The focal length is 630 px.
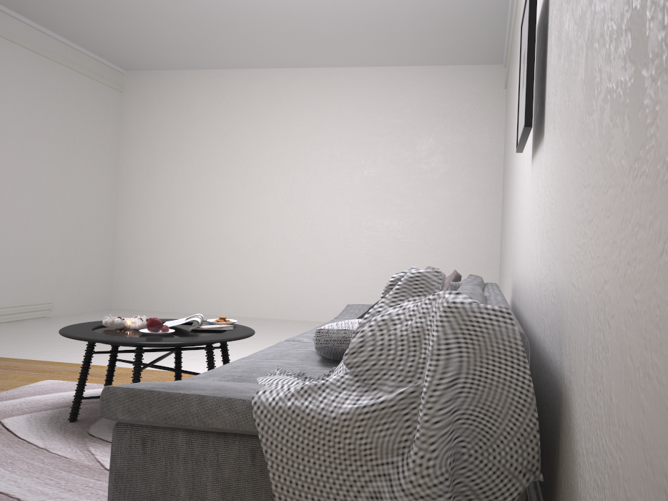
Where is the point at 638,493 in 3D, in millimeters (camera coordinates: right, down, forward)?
(369, 294, 757)

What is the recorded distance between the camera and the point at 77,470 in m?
2.42

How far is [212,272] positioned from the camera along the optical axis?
27.3 ft

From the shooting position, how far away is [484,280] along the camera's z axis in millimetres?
7529

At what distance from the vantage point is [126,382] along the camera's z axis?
4.02m

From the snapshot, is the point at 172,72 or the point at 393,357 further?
the point at 172,72

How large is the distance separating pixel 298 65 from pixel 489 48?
2.41 metres

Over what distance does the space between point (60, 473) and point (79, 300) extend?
5.99 m

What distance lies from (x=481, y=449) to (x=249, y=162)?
23.3ft

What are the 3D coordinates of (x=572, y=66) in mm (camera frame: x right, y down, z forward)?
(580, -446, 1515)

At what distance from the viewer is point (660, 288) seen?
2.27ft

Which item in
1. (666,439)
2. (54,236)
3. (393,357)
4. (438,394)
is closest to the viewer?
(666,439)

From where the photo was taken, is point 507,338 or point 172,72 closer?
point 507,338

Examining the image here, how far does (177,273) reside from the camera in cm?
845

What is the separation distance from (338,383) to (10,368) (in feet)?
11.5

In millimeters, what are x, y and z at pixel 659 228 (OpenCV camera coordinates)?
(370, -25, 708)

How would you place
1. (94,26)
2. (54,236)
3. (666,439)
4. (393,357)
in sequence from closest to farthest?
(666,439)
(393,357)
(94,26)
(54,236)

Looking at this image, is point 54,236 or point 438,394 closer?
point 438,394

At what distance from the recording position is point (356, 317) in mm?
4201

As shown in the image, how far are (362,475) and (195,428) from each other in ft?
1.44

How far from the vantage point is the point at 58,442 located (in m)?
2.74

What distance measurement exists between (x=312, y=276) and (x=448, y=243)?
1761 mm

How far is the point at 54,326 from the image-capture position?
667cm
